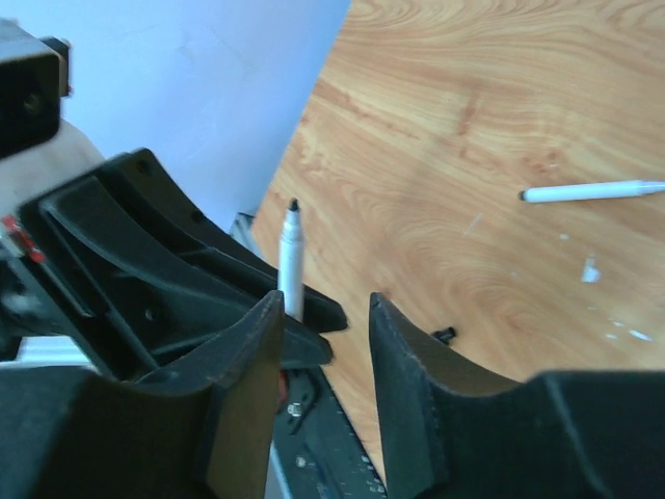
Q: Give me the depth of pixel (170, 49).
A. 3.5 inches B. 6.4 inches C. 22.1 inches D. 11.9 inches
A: C
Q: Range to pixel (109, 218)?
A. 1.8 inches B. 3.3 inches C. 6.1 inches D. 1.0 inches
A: C
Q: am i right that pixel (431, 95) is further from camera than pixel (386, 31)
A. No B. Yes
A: A
